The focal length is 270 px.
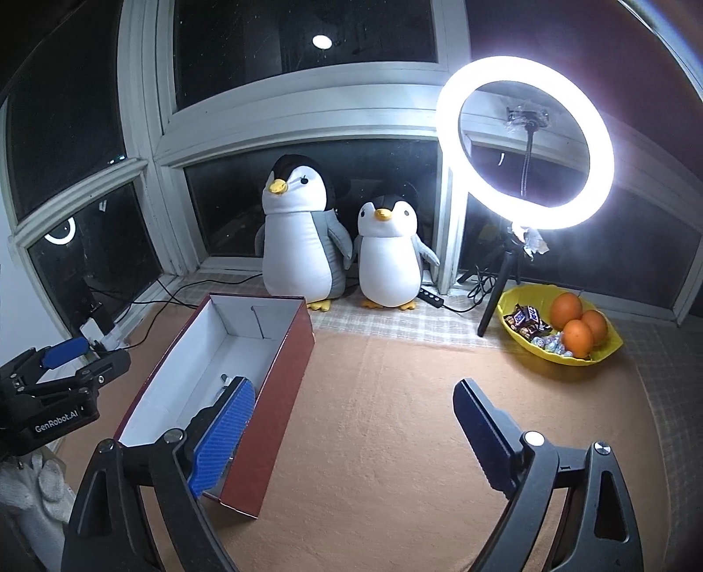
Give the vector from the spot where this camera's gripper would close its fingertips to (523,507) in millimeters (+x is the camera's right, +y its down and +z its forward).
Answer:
(40, 12, -87)

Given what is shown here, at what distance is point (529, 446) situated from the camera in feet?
0.200

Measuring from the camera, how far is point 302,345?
16.15 inches

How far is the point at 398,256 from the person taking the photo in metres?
0.470

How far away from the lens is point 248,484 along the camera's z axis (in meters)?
0.235

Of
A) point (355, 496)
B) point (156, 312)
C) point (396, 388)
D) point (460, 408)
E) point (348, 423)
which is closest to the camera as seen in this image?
point (460, 408)

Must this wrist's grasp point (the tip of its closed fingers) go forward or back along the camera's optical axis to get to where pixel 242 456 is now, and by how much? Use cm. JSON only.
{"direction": "forward", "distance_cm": 10.1}

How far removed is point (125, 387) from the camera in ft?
1.279

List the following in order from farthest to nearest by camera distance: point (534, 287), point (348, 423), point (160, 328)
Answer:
1. point (160, 328)
2. point (534, 287)
3. point (348, 423)

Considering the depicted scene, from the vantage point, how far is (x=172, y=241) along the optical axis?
25.42 inches

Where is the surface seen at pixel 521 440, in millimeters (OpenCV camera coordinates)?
(53, 42, 65)

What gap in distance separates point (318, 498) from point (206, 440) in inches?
10.84

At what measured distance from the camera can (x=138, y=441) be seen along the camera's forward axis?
25.7 cm

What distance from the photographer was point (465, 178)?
1.198 ft

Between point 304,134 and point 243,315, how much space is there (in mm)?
360

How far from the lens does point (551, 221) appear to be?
0.308 meters

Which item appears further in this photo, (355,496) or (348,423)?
(348,423)

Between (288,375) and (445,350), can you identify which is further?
(445,350)

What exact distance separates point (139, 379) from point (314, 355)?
1.231 feet

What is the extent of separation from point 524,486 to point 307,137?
0.555 metres

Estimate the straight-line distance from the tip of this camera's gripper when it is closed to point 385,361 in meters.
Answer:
0.317

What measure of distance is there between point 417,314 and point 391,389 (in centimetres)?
18.2

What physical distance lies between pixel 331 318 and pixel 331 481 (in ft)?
1.020

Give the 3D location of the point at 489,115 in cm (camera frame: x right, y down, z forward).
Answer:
(22.1, -30.8, 31.7)

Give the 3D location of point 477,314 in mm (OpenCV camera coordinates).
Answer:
(254, 18, 510)

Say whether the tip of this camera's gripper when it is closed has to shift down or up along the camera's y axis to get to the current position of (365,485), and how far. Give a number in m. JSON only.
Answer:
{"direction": "down", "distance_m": 0.184}
